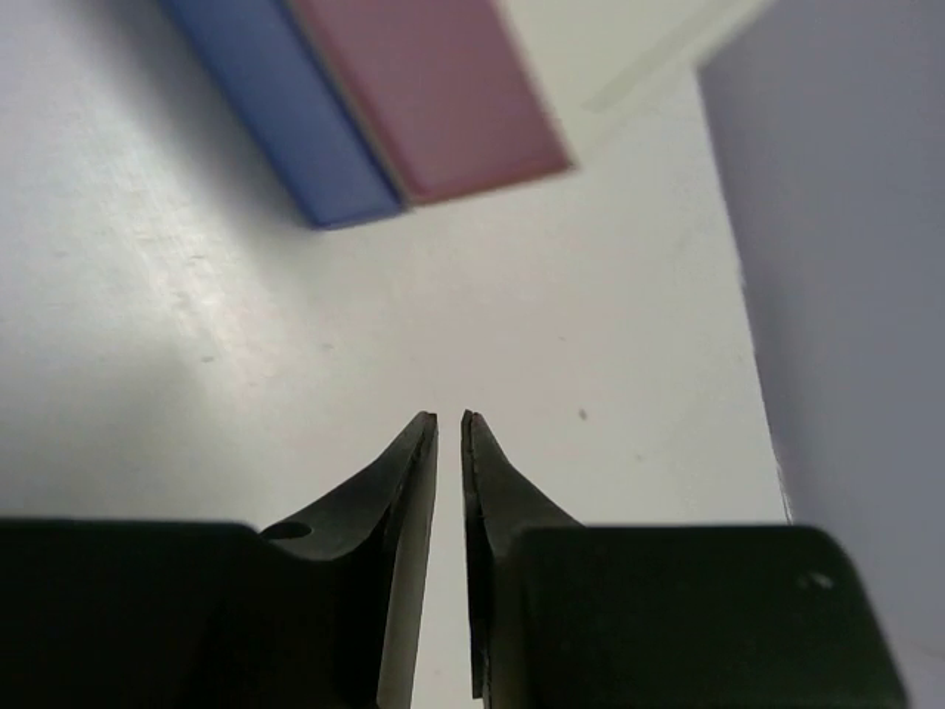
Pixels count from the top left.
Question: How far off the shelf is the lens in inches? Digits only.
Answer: 10.3

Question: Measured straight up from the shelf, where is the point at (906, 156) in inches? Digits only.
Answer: 4.7

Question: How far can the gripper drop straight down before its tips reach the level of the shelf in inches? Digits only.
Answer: 5.6

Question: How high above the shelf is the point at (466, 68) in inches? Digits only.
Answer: 5.8

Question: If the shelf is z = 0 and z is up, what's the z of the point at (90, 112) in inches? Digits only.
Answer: 0.0

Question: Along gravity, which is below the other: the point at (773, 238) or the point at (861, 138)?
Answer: point at (773, 238)

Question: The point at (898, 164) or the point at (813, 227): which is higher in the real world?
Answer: point at (898, 164)

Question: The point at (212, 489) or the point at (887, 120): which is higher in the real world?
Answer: point at (887, 120)

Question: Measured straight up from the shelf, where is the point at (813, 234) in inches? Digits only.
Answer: 2.0

